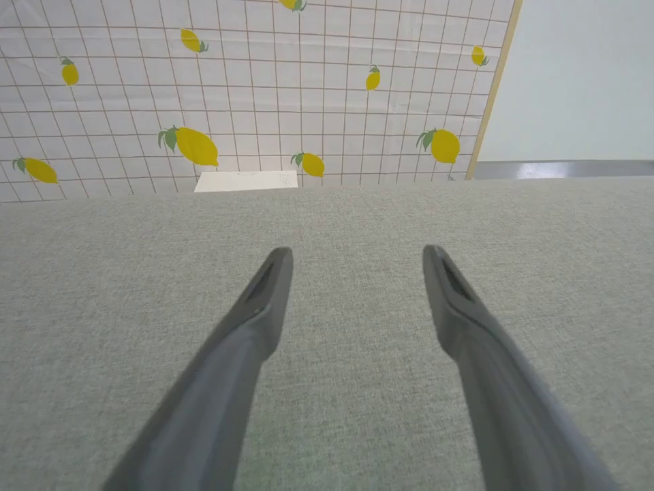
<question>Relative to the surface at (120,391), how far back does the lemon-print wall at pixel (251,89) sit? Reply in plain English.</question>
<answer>Estimated 534 mm.</answer>
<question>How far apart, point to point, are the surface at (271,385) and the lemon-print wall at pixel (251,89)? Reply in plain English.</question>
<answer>Straight line: 666 mm.</answer>
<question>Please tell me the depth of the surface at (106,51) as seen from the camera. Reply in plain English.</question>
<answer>It's about 602 mm away.</answer>
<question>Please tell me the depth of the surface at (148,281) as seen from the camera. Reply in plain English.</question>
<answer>I'd say 193 mm.</answer>
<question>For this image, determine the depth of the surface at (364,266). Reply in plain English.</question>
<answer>It's 204 mm away.</answer>
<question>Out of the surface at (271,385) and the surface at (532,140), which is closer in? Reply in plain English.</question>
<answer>Closer: the surface at (271,385)</answer>
